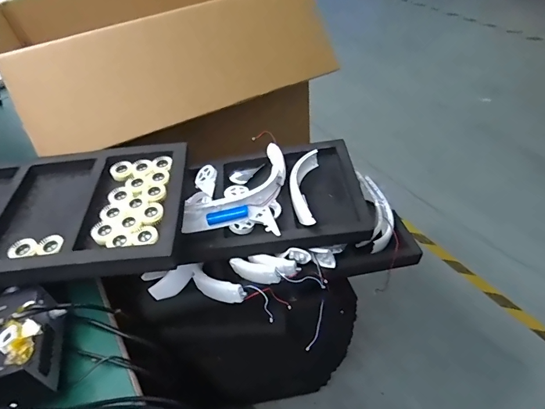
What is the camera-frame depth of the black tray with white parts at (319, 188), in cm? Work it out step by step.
Edges: (177, 243), (374, 217)
Real span across the line of sight: about 34.9 cm
Span in pixels = sqrt((374 - 177)^2 + (243 - 217)^2) = 199 px
Focal length: about 370 px
Distance from the camera = focal length * real span / span in pixels = 370 * 34.9 / 199 = 64.9 cm
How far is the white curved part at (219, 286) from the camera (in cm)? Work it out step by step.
Edges: (192, 277), (244, 299)
Real span across the line of sight: about 8.8 cm
Span in pixels = sqrt((244 - 192)^2 + (299 - 277)^2) = 56 px
Distance from the camera = focal length * real span / span in pixels = 370 * 8.8 / 56 = 58.1 cm
